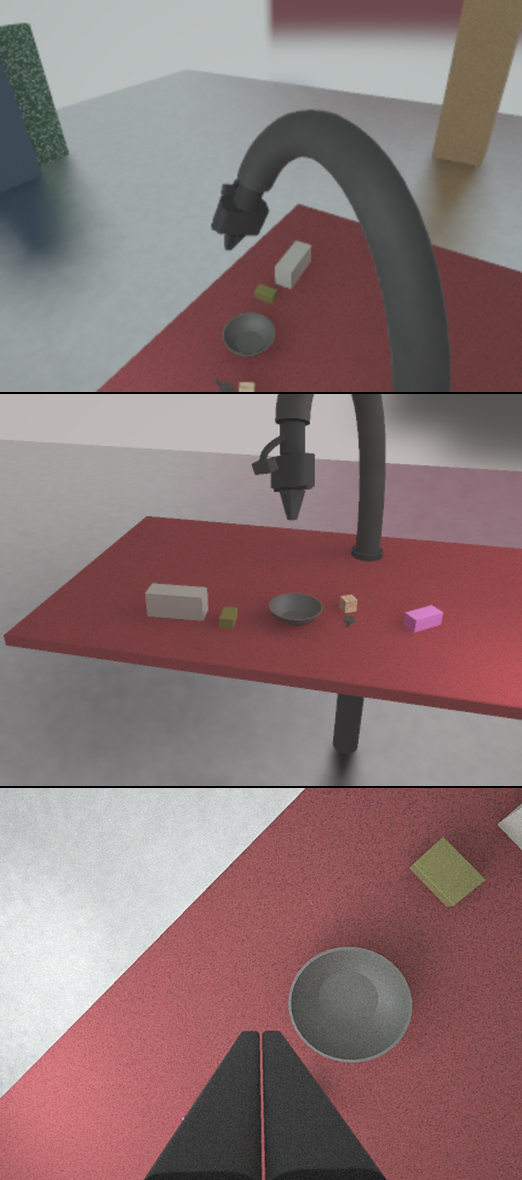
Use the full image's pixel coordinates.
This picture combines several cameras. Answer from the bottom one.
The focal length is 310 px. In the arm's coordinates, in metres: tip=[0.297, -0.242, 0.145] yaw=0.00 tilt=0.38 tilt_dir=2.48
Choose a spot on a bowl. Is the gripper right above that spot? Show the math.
Bowl: at (350, 1004)
Where the gripper would land: (326, 962)
Gap right in the image: about 0.026 m
Gap up in the image: about -0.049 m
Image right, in the arm's axes = (cos(yaw), sin(yaw)) = (cos(0.00), sin(0.00)) = (1.000, 0.000)
Image up, in the arm's axes = (-sin(yaw), cos(yaw)) = (0.000, 1.000)
Move = gap right * image right + gap up * image up = 0.026 * (1.000, 0.000) + (-0.049) * (0.000, 1.000) = (0.026, -0.049) m
Goal = tip + move = (0.297, -0.242) + (0.026, -0.049) = (0.323, -0.291) m
Distance to move = sqrt(0.026^2 + (-0.049)^2) = 0.055 m
Lined up (within 0.02 m)? 0.055 >= 0.02, so no
